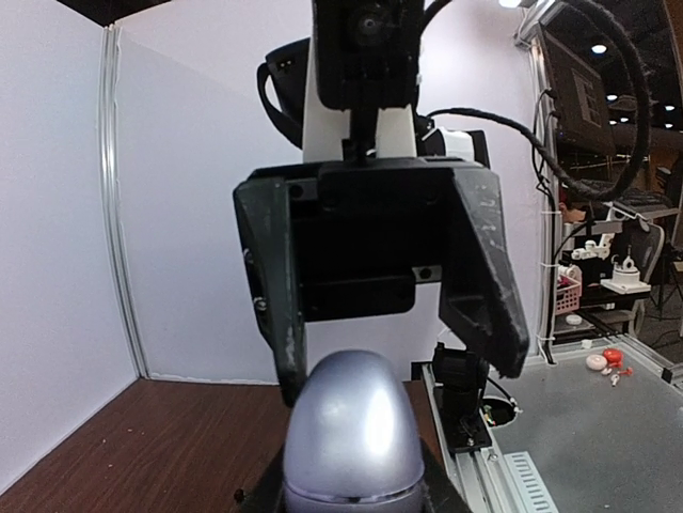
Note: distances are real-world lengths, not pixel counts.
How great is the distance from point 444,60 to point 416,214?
0.683 meters

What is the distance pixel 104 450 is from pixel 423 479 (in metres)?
0.682

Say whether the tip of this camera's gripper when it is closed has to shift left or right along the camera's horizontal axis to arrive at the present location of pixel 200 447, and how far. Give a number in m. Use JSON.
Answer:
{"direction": "left", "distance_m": 0.259}

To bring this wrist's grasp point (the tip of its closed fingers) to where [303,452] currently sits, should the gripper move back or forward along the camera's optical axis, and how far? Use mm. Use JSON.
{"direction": "back", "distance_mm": 25}

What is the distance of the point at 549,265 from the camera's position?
700 millimetres

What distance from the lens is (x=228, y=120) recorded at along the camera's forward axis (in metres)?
0.726

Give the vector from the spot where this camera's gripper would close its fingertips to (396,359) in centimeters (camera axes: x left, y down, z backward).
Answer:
(-10.1, 15.4, -69.5)

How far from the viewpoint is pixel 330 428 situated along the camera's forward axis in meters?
0.069

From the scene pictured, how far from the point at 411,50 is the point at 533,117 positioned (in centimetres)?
71.3

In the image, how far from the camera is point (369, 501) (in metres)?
0.061

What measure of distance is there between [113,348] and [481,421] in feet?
2.750

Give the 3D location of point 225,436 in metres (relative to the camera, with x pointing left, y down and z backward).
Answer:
(0.222, 0.299, -0.563)

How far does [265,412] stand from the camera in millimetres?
645

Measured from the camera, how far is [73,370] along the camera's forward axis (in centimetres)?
58.9

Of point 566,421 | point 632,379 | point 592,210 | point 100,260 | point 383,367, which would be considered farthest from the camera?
point 100,260

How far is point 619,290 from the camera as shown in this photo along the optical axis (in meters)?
1.028

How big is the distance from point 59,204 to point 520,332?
85.7cm

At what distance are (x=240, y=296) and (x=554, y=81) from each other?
771 mm

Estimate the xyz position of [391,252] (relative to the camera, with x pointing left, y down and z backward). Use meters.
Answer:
(-0.017, -0.006, -0.156)

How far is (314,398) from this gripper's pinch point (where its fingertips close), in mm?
29

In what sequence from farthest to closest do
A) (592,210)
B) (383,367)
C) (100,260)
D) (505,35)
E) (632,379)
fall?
(100,260) > (592,210) > (505,35) > (632,379) > (383,367)

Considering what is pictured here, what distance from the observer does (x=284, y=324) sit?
8.9 cm

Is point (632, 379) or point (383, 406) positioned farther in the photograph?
point (632, 379)

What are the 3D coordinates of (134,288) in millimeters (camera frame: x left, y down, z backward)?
(556, 53, -811)

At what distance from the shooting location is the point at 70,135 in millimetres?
611

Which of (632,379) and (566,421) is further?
(632,379)
